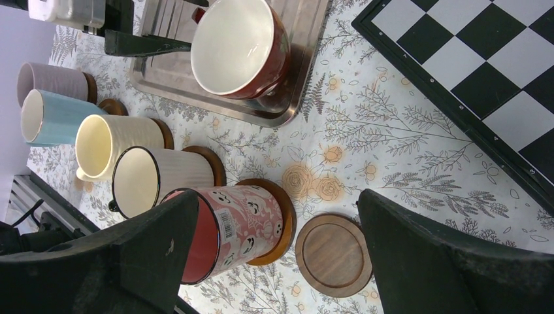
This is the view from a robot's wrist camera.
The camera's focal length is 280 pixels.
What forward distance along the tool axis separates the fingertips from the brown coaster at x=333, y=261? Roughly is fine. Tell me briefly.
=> About 0.03 m.
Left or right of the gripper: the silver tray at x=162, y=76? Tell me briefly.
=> Left, as far as I can tell.
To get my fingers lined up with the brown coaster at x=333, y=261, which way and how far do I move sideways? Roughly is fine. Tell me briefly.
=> Something like 0.06 m right.
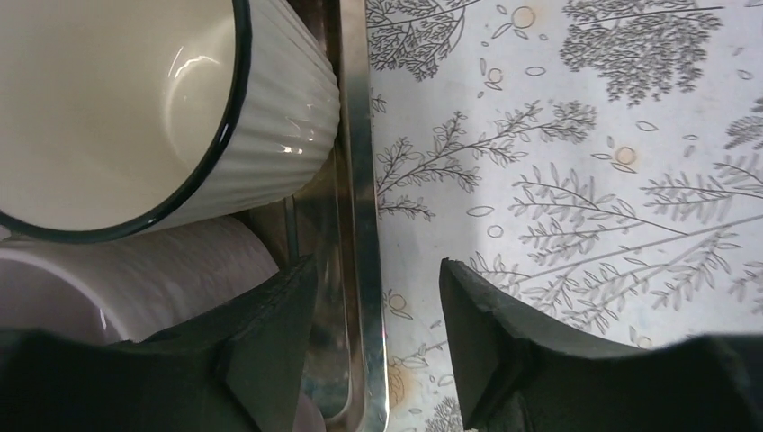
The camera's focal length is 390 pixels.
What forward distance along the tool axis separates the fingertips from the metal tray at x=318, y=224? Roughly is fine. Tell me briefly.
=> About 0.03 m.
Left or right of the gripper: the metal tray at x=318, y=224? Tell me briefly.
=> Left, as far as I can tell.
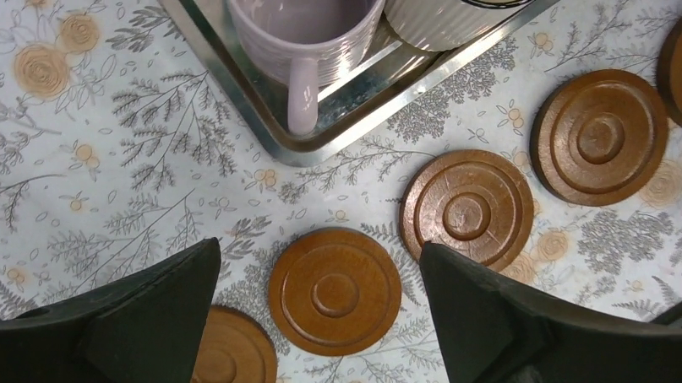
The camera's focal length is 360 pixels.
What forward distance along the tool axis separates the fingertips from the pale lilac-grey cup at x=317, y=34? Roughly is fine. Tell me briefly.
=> About 0.19 m.
